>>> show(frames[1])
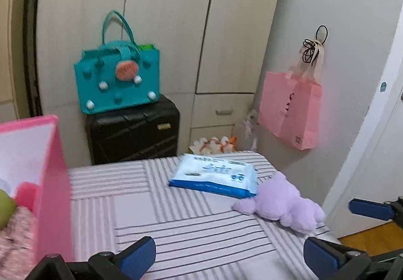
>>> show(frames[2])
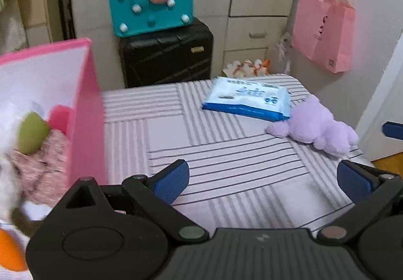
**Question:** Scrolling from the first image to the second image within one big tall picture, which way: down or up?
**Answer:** down

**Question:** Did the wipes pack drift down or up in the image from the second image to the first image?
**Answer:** down

